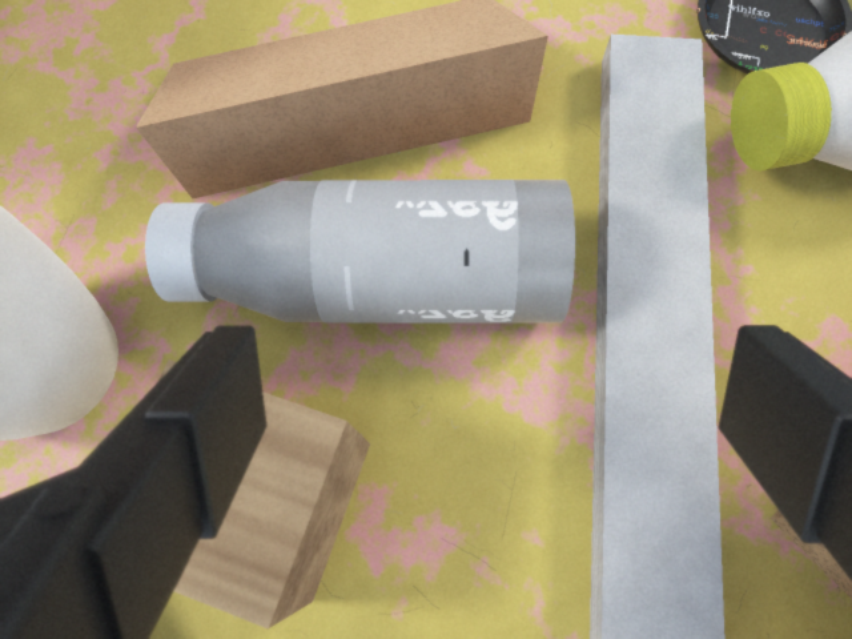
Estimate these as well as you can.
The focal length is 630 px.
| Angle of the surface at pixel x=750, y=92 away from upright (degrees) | 0 |
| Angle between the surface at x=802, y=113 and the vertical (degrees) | 60 |
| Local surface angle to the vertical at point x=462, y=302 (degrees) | 24 |
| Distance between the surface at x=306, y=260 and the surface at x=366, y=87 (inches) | 2 |
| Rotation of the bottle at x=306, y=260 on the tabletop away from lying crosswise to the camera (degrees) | 1 |
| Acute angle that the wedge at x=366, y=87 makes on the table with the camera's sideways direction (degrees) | 14 |
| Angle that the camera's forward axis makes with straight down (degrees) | 18 |
